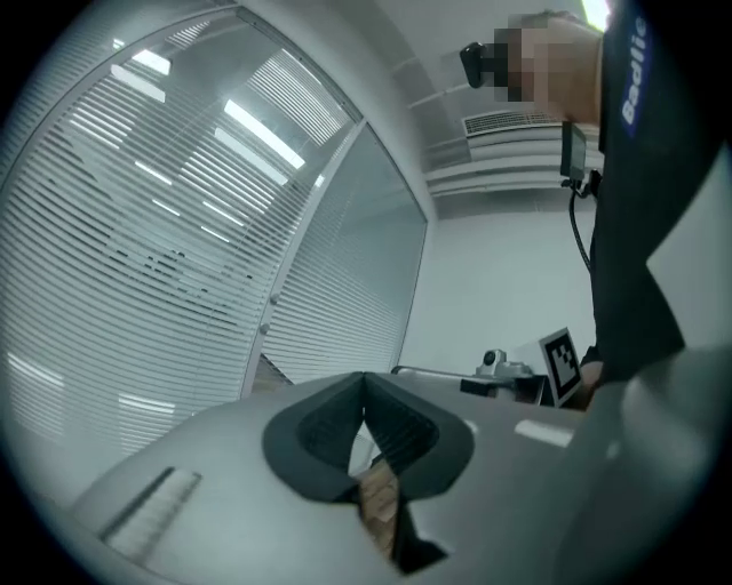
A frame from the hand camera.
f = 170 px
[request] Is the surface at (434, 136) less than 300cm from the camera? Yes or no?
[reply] yes
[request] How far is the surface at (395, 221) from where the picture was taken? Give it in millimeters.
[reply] It's about 1001mm away.
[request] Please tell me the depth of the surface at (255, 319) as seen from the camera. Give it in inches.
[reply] Its depth is about 19.0in.
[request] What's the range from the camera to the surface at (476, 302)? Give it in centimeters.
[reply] I'd estimate 104.5cm.
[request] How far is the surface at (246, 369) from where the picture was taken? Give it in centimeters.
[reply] Maybe 44.0cm.
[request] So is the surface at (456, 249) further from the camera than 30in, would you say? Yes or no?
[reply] yes
